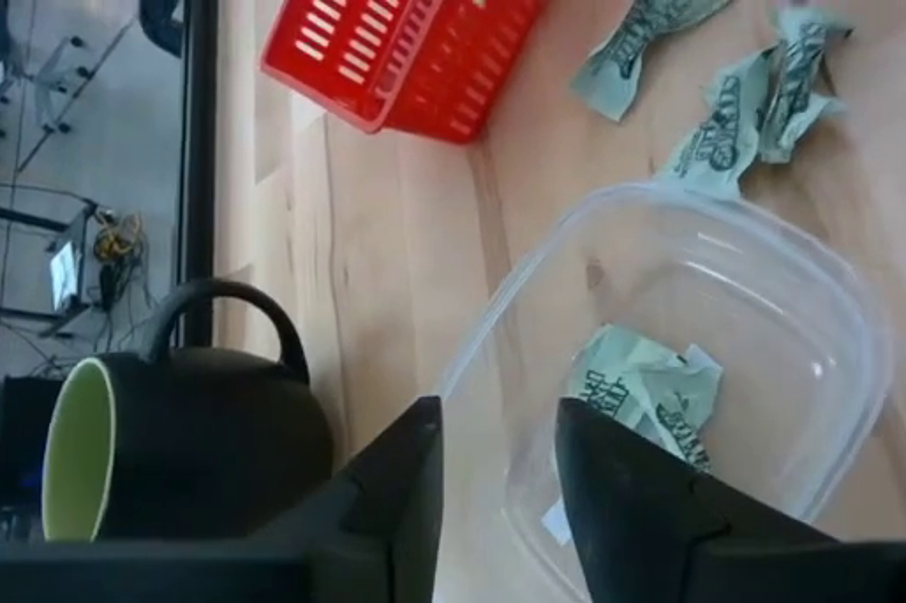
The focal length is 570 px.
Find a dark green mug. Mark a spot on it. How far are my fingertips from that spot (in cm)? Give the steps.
Where the fingertips would meet: at (502, 422), depth ≈ 11.0 cm
Dark green mug: at (187, 448), depth ≈ 22.0 cm
Ahead = object depth − fingertip depth = 22.0 − 11.0 = 11.0 cm
Right of the fingertips ≈ -11.1 cm
Down from the fingertips ≈ 3.0 cm
Total distance = √(ahead² + right² + down²) = √(11.0² + (-11.1)² + 3.0²) = 15.9 cm
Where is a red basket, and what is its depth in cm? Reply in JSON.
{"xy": [422, 60], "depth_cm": 21.1}
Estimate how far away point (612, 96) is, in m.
0.209
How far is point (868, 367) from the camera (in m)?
0.151
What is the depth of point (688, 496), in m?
0.067
